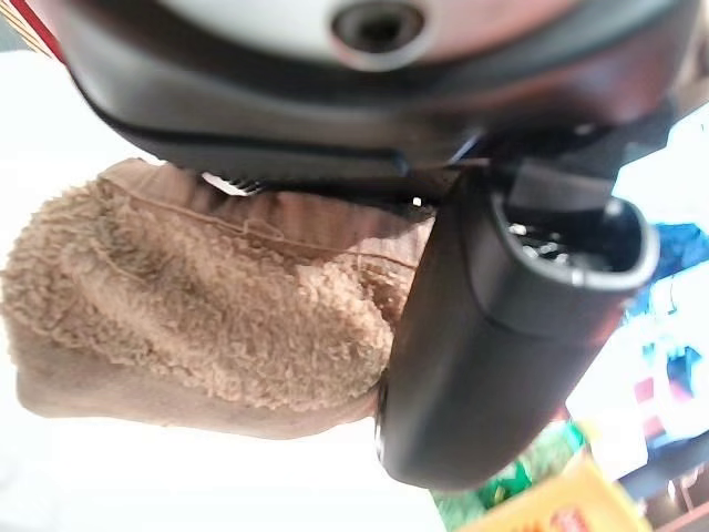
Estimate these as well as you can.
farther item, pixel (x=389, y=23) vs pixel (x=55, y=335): pixel (x=55, y=335)
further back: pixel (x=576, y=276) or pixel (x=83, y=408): pixel (x=83, y=408)
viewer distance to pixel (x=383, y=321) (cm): 9.6
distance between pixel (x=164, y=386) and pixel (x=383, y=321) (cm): 6.7
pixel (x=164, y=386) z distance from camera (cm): 9.9
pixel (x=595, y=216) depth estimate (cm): 6.3
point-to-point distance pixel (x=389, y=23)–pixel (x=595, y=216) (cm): 4.9
